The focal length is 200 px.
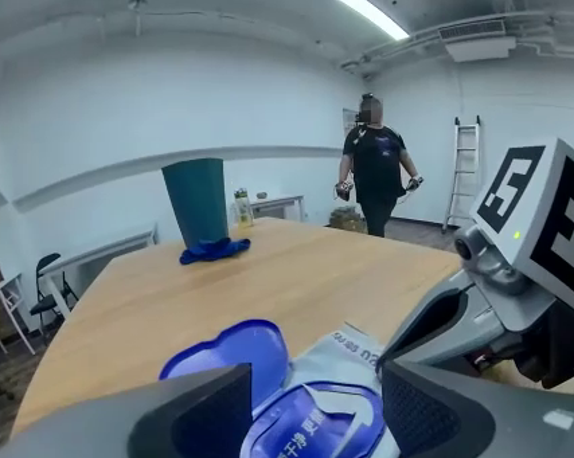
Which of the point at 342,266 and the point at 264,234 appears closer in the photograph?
the point at 342,266

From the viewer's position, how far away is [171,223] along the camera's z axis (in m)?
2.438

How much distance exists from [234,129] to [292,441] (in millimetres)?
2979

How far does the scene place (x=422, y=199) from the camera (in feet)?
10.689

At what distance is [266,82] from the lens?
8.803 ft

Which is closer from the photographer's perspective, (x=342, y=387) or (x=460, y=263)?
(x=342, y=387)

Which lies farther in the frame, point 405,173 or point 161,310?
point 405,173

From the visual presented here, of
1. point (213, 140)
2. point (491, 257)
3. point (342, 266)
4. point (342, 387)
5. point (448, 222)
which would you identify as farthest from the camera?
point (448, 222)

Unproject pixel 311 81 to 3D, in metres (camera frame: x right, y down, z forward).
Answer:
(0.322, -2.444, 3.032)

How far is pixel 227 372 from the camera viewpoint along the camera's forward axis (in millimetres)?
68

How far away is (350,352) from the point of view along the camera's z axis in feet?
0.486

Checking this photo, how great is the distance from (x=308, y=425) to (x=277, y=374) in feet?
0.159

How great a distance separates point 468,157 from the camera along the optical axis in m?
2.458

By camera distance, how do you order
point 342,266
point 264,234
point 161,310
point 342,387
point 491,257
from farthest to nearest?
point 264,234, point 342,266, point 161,310, point 342,387, point 491,257

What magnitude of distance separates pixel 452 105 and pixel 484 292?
13.496 feet

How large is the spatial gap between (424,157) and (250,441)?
4144 millimetres

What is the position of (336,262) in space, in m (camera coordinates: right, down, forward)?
(0.103, 0.069, 0.408)

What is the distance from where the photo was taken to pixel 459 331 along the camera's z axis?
3.32 inches

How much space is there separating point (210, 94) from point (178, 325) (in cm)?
289.8

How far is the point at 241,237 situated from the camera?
0.755 metres

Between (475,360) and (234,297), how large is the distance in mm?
324

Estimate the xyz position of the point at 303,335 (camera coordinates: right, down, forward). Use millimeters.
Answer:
(16, 123, 213)

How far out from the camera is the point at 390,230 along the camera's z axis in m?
3.199
